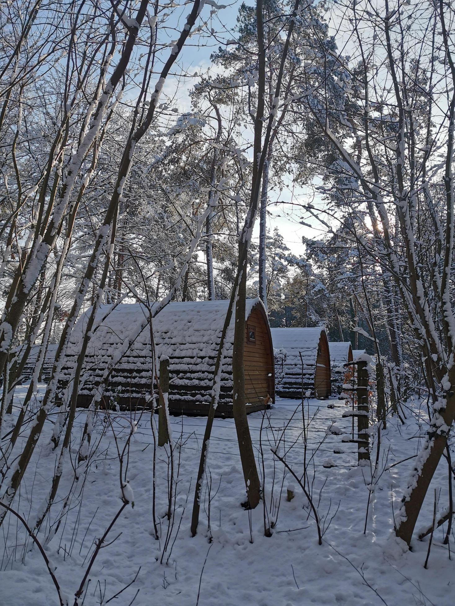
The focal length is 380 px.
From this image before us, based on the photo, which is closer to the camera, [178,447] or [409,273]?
[409,273]

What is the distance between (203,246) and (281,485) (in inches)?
603

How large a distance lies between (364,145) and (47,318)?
5.75m

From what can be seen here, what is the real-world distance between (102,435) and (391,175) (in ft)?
14.9

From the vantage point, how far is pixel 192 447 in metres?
6.17

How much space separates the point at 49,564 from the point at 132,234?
42.8ft

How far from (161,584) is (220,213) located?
10.7 m

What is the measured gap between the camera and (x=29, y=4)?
8.87 feet

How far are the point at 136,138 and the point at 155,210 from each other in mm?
11460

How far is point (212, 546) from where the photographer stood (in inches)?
131

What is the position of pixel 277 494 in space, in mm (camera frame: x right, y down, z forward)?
(549, 2103, 4211)

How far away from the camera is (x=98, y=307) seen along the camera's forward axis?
276 centimetres

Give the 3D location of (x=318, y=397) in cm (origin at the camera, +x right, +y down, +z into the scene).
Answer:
(374, 390, 1577)

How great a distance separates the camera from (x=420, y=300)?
3377mm

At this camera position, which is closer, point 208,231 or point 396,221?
point 396,221

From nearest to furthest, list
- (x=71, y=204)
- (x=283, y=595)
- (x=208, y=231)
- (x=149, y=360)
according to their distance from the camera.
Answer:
(x=283, y=595), (x=71, y=204), (x=149, y=360), (x=208, y=231)

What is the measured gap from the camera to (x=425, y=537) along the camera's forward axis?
307 centimetres

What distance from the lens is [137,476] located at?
5.13 metres

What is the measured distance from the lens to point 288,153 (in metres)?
12.3

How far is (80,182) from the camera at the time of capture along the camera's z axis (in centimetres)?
686

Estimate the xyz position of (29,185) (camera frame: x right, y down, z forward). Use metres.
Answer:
(-4.61, -2.75, 8.91)

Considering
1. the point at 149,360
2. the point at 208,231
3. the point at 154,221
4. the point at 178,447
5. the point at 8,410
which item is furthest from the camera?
the point at 208,231
